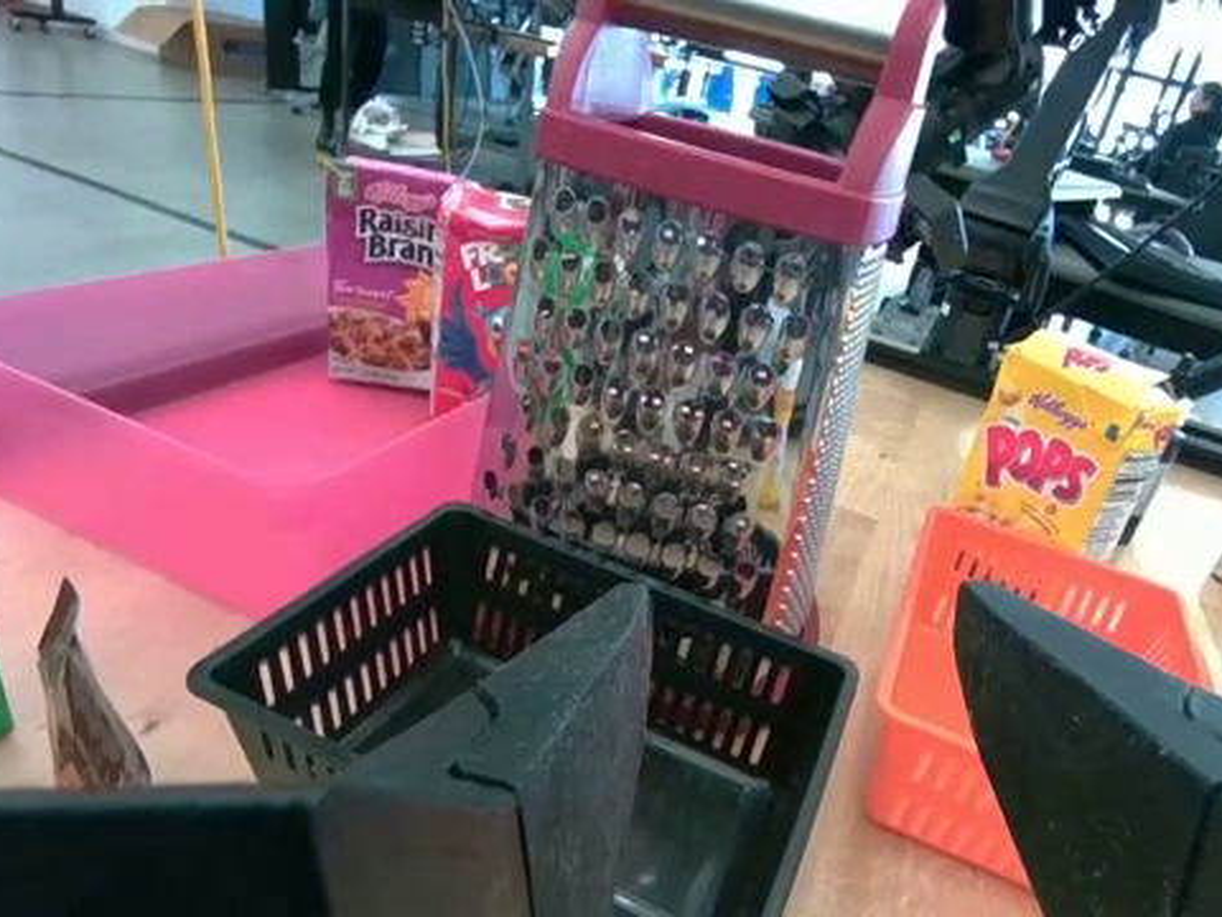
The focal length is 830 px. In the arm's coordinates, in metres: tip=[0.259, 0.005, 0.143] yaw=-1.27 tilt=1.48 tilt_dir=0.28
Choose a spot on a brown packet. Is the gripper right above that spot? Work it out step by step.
Brown packet: pixel (100, 762)
Where the gripper would land: below the image
Offset right in the image ≈ -0.089 m
Offset up in the image ≈ -0.006 m (measured parallel to the ground, though from here the point appears above the landing spot)
Image right, in the arm's axes = (cos(yaw), sin(yaw)) = (cos(-1.27), sin(-1.27)) = (0.296, -0.955)
Image up, in the arm's axes = (-sin(yaw), cos(yaw)) = (0.955, 0.296)
Move = offset right * image right + offset up * image up = -0.089 * (0.296, -0.955) + (-0.006) * (0.955, 0.296) = (-0.032, 0.083) m
Goal = tip + move = (0.259, 0.005) + (-0.032, 0.083) = (0.227, 0.088) m
Distance to move = sqrt((-0.032)^2 + 0.083^2) = 0.089 m
Lined up (within 0.02 m)? 0.089 >= 0.02, so no
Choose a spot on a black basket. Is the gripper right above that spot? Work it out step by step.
Black basket: pixel (327, 678)
Where the gripper would land: below the image
Offset right in the image ≈ -0.102 m
Offset up in the image ≈ 0.105 m
Image right, in the arm's axes = (cos(yaw), sin(yaw)) = (cos(-1.27), sin(-1.27)) = (0.296, -0.955)
Image up, in the arm's axes = (-sin(yaw), cos(yaw)) = (0.955, 0.296)
Move = offset right * image right + offset up * image up = -0.102 * (0.296, -0.955) + 0.105 * (0.955, 0.296) = (0.070, 0.128) m
Goal = tip + move = (0.259, 0.005) + (0.070, 0.128) = (0.329, 0.133) m
Distance to move = sqrt(0.070^2 + 0.128^2) = 0.146 m
Lined up (within 0.02 m)? 0.146 >= 0.02, so no
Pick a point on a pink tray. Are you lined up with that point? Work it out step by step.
Pink tray: pixel (95, 365)
Where the gripper would land: below the image
Offset right in the image ≈ -0.274 m
Offset up in the image ≈ 0.263 m
Image right, in the arm's axes = (cos(yaw), sin(yaw)) = (cos(-1.27), sin(-1.27)) = (0.296, -0.955)
Image up, in the arm's axes = (-sin(yaw), cos(yaw)) = (0.955, 0.296)
Move = offset right * image right + offset up * image up = -0.274 * (0.296, -0.955) + 0.263 * (0.955, 0.296) = (0.170, 0.340) m
Goal = tip + move = (0.259, 0.005) + (0.170, 0.340) = (0.429, 0.345) m
Distance to move = sqrt(0.170^2 + 0.340^2) = 0.380 m
Lined up (within 0.02 m)? 0.380 >= 0.02, so no
